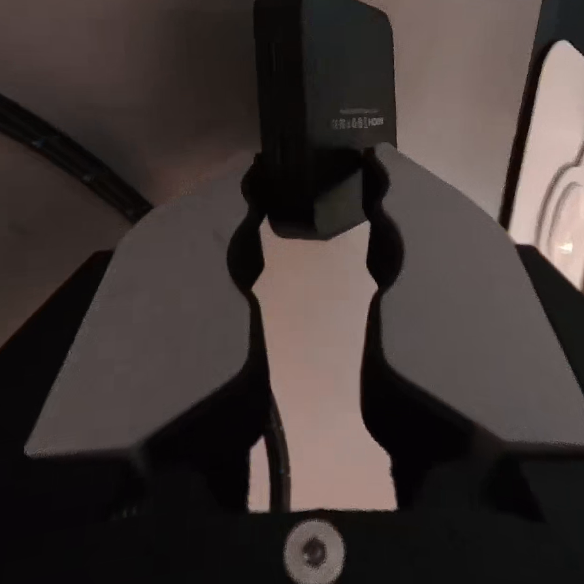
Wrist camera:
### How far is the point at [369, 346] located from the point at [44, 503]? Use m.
0.044 metres

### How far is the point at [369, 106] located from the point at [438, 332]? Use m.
0.076 metres

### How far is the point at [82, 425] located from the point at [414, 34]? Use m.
0.184 metres

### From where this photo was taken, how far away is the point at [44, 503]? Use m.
0.065 metres

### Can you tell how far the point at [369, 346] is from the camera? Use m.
0.081 metres

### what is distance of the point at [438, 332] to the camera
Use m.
0.080 metres

